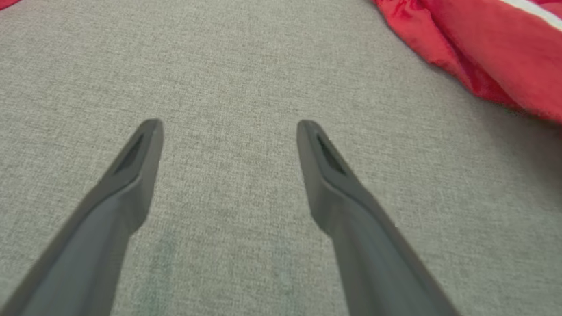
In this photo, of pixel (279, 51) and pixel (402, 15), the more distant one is pixel (402, 15).
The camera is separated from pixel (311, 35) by twenty-five centimetres.
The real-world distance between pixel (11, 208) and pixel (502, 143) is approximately twenty-six centimetres.
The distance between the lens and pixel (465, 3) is twenty-four centimetres.
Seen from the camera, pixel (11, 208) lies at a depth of thirteen centimetres.
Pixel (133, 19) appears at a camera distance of twenty-two centimetres.
